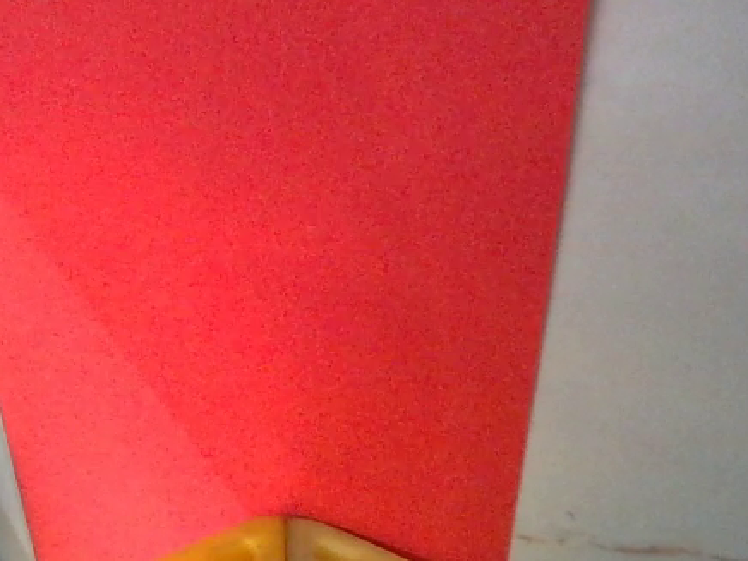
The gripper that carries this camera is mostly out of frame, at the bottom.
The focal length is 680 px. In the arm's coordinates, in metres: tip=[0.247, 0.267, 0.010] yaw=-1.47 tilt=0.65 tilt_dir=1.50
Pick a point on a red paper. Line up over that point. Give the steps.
Red paper: at (253, 134)
Spot straight below the gripper: (292, 547)
Offset right in the image ≈ -0.004 m
Offset up in the image ≈ 0.056 m
Image right, in the arm's axes = (cos(yaw), sin(yaw)) = (cos(-1.47), sin(-1.47)) = (0.101, -0.995)
Image up, in the arm's axes = (-sin(yaw), cos(yaw)) = (0.995, 0.101)
Move = offset right × image right + offset up × image up = -0.004 × (0.101, -0.995) + 0.056 × (0.995, 0.101) = (0.055, 0.010) m
Target = tip + move = (0.247, 0.267) + (0.055, 0.010) = (0.302, 0.277) m
Length of the move = √(0.055² + 0.010²) = 0.056 m
Lined up to begin with (within 0.02 m)? 0.056 ≥ 0.02, so no
